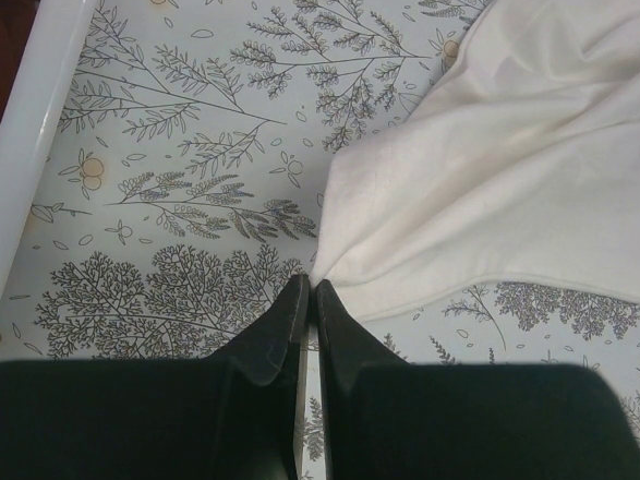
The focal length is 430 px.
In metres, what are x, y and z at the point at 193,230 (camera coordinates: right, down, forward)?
(-0.068, -0.005, 0.229)

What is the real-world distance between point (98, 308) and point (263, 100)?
141 millimetres

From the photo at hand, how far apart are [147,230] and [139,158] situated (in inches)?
1.50

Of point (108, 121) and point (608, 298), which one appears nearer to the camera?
point (108, 121)

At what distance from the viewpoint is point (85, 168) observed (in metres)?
0.216

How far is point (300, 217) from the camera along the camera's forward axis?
243 mm

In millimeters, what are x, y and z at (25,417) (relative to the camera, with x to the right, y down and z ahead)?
(-21, 13, 31)

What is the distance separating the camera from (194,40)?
0.749 feet

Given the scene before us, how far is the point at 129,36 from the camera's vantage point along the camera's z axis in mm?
220

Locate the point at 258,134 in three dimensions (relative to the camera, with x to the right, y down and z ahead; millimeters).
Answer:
(-34, -58, 237)

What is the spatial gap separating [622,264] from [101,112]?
0.333 m

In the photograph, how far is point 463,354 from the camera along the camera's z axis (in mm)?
269

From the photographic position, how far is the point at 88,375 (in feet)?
0.107

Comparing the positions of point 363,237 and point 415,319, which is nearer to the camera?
point 363,237

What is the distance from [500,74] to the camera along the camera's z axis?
0.874 ft

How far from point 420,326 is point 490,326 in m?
0.049

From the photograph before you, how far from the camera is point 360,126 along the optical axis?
0.251 m

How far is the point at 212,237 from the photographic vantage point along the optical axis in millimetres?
232

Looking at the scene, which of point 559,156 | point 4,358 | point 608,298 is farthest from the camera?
point 608,298

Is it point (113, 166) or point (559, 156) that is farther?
point (559, 156)

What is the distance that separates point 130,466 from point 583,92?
314mm

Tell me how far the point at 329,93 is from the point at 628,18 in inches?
8.17

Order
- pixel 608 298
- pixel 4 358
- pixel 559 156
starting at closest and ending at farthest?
pixel 4 358 → pixel 559 156 → pixel 608 298
